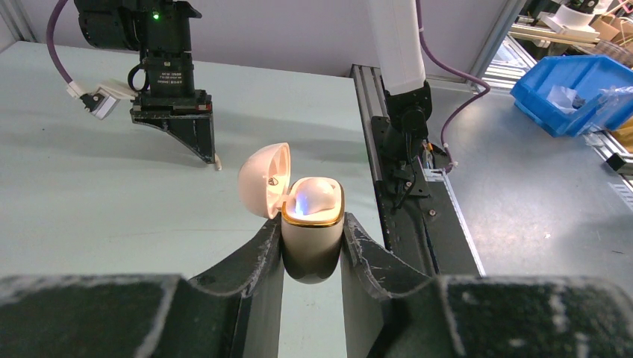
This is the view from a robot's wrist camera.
What width must the gripper clear to close on the off-white earbud at (315,197) in cm? Just the number.
Answer:
1.4
When you look at this photo, can you tell me which of the two, the off-white oval charging case at (310,231) or the blue bin at (587,74), is positioned farther away from the camera that took it?
Answer:
blue bin
I'd like the distance from the camera to the off-white earbud at (315,197). In cm, please. Just the number.
Answer:
11.4
